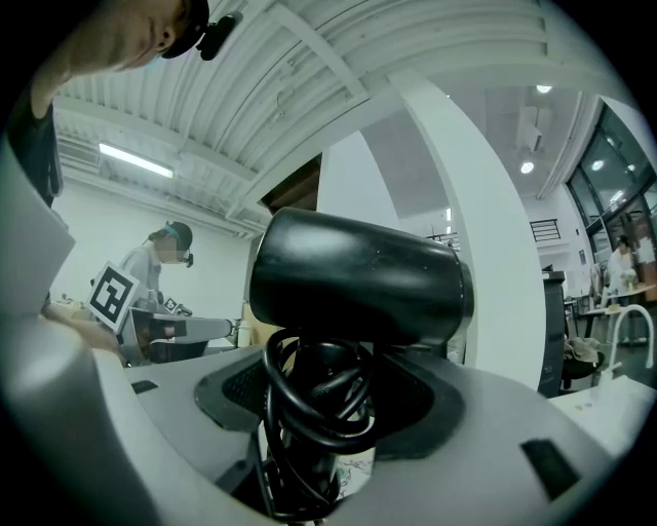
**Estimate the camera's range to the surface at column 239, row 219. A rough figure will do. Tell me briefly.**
Looking through the camera, the surface at column 239, row 219 is about 2.4 m away.

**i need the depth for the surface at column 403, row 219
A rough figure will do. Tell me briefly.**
The surface at column 403, row 219 has a depth from the camera of 5.9 m.

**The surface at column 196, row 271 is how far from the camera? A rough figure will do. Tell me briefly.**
The distance between the lens and the surface at column 196, row 271 is 2.2 m.

